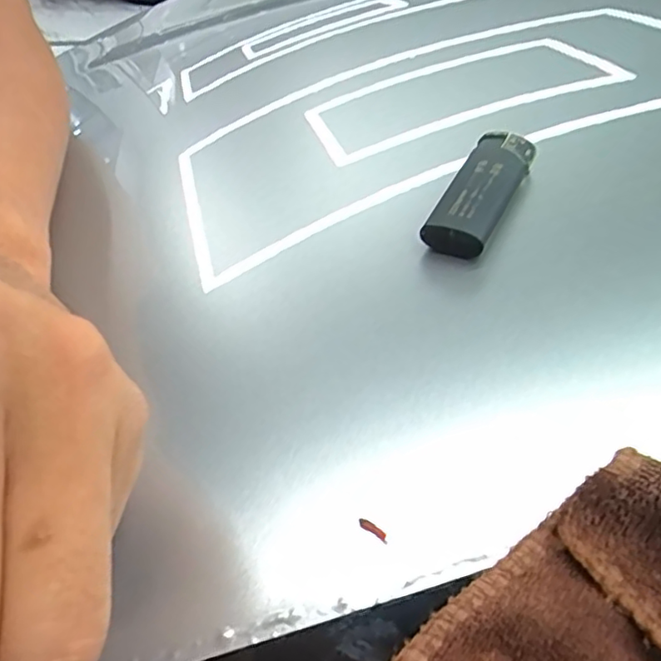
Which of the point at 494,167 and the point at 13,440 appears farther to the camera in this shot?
the point at 494,167

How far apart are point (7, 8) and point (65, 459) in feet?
0.87

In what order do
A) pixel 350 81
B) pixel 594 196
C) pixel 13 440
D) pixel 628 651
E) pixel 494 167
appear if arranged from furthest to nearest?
pixel 350 81 → pixel 594 196 → pixel 494 167 → pixel 628 651 → pixel 13 440

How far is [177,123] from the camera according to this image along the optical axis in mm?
1791

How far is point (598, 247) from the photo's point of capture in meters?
0.36

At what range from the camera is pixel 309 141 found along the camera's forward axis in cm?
148.2

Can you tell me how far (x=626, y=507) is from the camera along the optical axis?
132mm

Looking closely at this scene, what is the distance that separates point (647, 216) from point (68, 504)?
29.9cm

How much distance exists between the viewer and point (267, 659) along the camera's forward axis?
135mm

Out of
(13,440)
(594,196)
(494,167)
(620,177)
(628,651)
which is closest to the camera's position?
(13,440)

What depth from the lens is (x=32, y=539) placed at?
98mm

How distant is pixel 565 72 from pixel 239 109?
1049mm

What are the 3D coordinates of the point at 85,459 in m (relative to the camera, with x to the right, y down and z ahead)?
(-0.043, 0.023, 0.105)

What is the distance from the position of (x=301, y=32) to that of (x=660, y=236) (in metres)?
1.33

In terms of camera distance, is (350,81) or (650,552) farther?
(350,81)

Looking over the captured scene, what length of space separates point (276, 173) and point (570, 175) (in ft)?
4.69

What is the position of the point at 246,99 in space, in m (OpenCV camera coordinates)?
(-0.229, -0.627, 1.628)

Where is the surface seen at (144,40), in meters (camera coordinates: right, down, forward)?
(-0.561, -0.874, 1.807)

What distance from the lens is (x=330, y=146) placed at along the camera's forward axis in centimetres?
131.9

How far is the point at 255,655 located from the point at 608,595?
7.9 centimetres

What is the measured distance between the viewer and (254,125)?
1.64 metres

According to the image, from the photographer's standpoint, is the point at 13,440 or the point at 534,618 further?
the point at 534,618

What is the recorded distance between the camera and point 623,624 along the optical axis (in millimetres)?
124
